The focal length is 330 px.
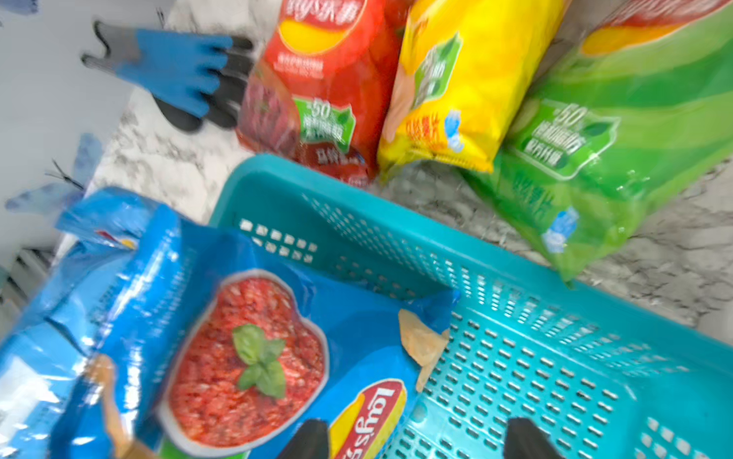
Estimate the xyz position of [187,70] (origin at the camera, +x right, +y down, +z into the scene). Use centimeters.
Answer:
(-20.4, -17.0, 42.7)

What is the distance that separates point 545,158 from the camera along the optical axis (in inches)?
6.50

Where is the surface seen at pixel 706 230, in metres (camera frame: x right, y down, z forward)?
(0.243, 0.000, 0.207)

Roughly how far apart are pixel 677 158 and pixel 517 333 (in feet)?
0.512

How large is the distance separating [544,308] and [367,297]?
102mm

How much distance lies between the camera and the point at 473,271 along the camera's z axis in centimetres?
18.6

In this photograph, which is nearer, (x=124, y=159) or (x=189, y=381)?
(x=189, y=381)

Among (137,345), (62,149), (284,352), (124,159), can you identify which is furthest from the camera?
(62,149)

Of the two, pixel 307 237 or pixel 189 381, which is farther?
pixel 307 237

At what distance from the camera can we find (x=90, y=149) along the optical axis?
1.835 feet

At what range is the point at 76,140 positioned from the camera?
1.784 ft

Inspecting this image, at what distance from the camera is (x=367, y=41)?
0.273 metres

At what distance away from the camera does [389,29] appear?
274mm

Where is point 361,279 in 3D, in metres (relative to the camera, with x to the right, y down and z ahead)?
(-0.003, 0.044, 0.307)

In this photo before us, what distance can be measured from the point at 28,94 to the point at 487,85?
23.32 inches

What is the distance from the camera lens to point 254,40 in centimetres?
42.7

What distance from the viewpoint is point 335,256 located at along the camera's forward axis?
1.053 ft

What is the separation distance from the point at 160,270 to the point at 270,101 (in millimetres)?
227

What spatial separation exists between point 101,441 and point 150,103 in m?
0.472

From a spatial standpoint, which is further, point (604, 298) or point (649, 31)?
point (649, 31)

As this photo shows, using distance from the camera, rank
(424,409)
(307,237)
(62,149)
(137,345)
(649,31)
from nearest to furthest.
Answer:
(137,345)
(649,31)
(424,409)
(307,237)
(62,149)

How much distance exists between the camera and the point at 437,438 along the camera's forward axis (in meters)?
0.254

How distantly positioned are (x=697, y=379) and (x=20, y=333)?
319mm
